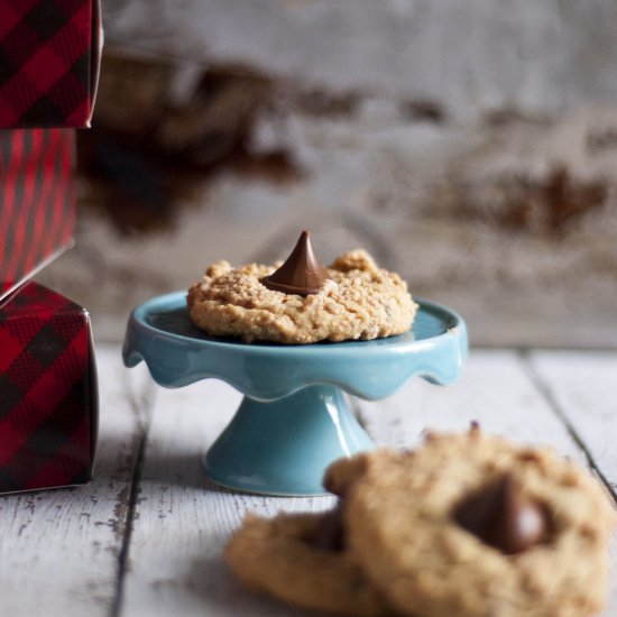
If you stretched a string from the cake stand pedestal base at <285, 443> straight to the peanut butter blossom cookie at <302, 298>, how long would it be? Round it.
0.05 m
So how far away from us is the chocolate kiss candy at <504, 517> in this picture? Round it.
0.37 m
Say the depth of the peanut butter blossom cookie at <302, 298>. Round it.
0.45 m
